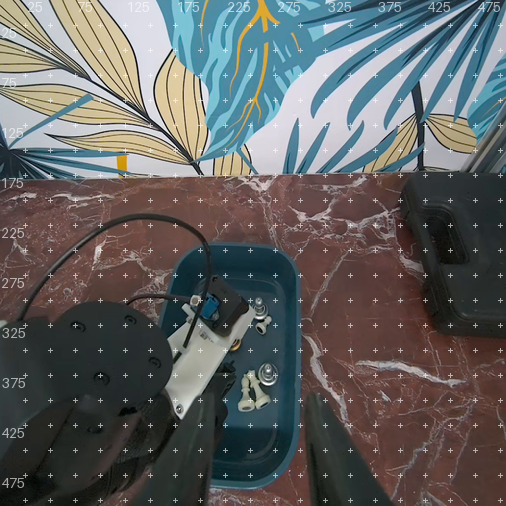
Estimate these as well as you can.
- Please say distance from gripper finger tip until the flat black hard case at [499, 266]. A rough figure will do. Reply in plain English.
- Close to 41 cm.
